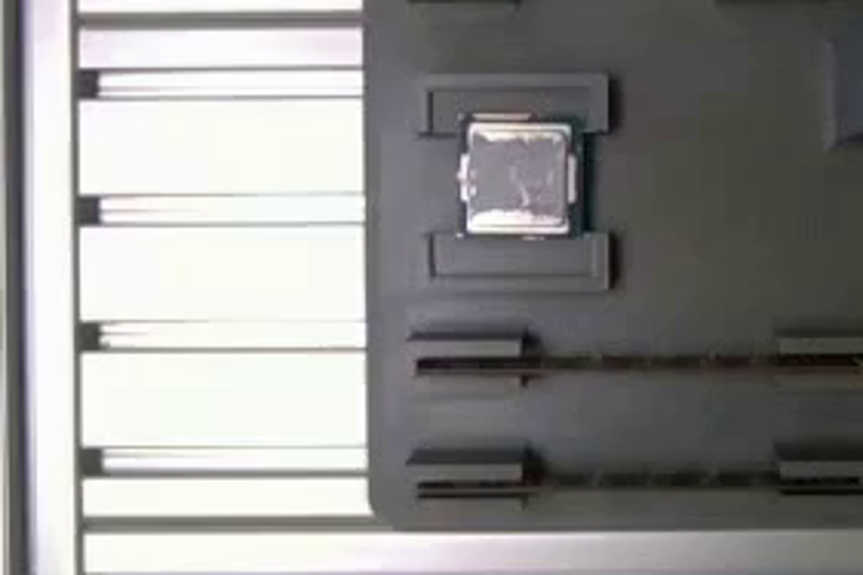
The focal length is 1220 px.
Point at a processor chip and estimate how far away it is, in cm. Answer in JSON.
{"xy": [517, 161], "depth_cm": 35.8}
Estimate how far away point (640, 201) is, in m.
0.369
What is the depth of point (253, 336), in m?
0.379
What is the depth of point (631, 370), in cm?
36.8
